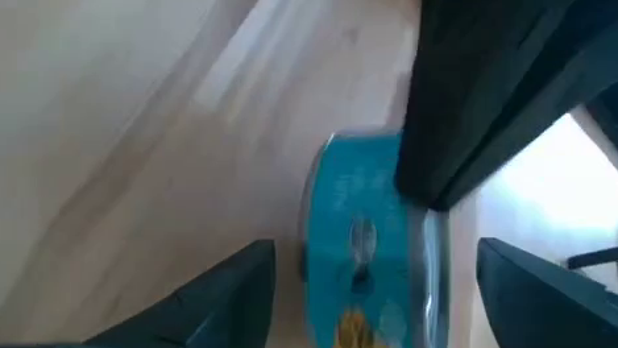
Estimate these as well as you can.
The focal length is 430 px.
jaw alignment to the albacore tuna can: left 2 mm, up 6 mm
